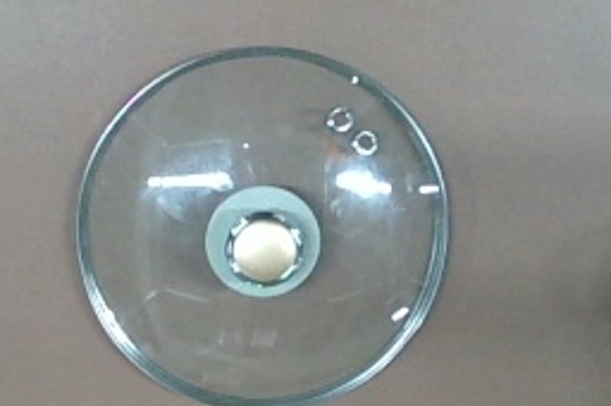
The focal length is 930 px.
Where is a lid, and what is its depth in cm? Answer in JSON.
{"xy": [261, 228], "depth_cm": 55.5}
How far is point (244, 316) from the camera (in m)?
0.619
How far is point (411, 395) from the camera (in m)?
0.624
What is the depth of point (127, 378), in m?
0.631
